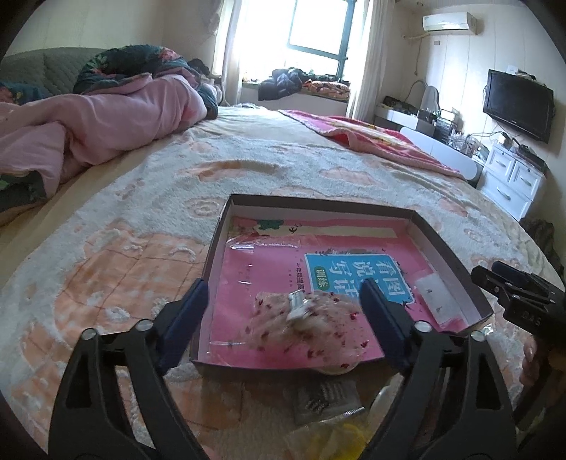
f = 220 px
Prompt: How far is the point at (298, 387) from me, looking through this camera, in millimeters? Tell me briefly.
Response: The distance between the lens and the point at (298, 387) is 116 millimeters.

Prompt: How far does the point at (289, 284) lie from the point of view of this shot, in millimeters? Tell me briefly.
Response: The depth of the point at (289, 284) is 217 millimeters.

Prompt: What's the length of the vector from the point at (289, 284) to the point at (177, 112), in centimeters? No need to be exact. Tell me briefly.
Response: Measured point to point, the point at (289, 284) and the point at (177, 112) are 68 centimeters apart.

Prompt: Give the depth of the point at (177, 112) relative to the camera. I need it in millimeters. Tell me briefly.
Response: The camera is separated from the point at (177, 112) by 599 millimeters.

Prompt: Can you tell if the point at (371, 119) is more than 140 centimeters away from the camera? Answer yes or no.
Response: yes

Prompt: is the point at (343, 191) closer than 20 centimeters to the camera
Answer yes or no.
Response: no

